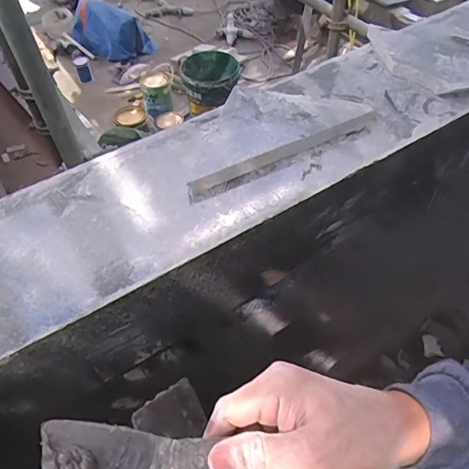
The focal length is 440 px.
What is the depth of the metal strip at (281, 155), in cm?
53.2
